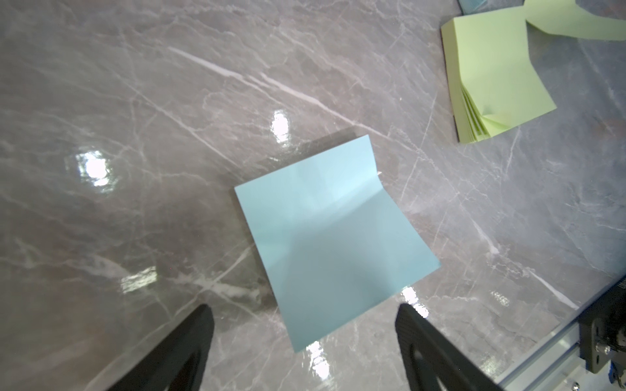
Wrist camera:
The off-center distance of the green page at (557, 17) from the gripper centerline is 8.5 inches right.
In the plane normal to the approach direction, the tool must move to align with the blue page at (314, 264) by 0.1 inches right and 0.4 inches up.
According to the wrist camera, the green page at (557, 17) sits relative to the claw's center line at 5.1 inches up.
